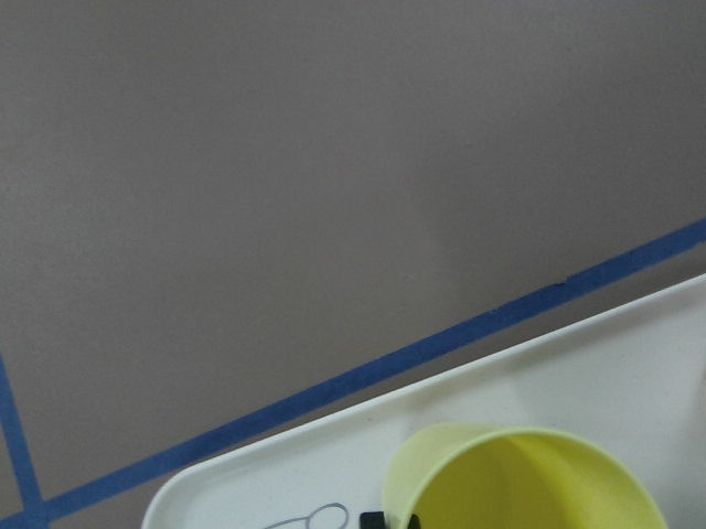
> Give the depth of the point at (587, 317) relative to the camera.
About 226 mm from the camera.
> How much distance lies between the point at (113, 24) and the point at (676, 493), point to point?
The distance is about 355 mm.
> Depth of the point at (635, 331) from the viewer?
221 mm from the camera.
